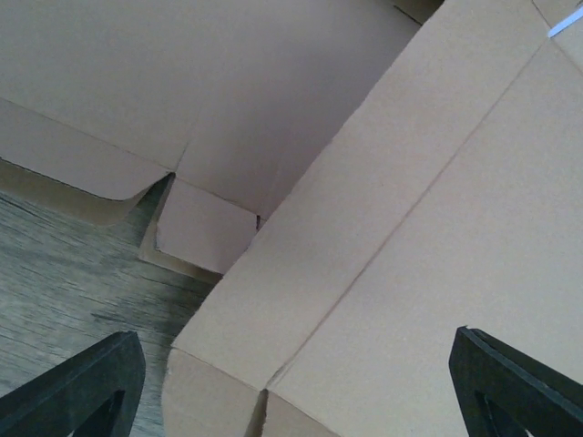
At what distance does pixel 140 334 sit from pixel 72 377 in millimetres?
134

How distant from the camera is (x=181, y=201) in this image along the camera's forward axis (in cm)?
20.9

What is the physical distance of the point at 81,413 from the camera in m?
0.07

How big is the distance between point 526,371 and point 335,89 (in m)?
0.26

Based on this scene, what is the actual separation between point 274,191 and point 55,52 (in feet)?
0.49

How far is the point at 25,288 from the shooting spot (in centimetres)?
17.5

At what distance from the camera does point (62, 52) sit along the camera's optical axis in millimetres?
201

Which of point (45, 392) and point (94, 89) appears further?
point (94, 89)

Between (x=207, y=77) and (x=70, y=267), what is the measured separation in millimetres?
144

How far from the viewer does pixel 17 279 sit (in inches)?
6.86

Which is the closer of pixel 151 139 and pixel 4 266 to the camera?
pixel 4 266

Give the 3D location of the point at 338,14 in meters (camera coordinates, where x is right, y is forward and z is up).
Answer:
(0.037, 0.305, 0.179)

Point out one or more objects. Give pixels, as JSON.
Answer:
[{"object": "creased cardboard panel", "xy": [437, 209]}]

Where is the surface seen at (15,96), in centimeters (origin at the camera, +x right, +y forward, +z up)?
(-14.7, 18.5, 6.6)

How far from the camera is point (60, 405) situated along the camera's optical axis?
6.3 cm

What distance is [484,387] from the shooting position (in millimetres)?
79

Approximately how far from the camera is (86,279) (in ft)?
0.61

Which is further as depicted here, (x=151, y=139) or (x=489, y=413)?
(x=151, y=139)
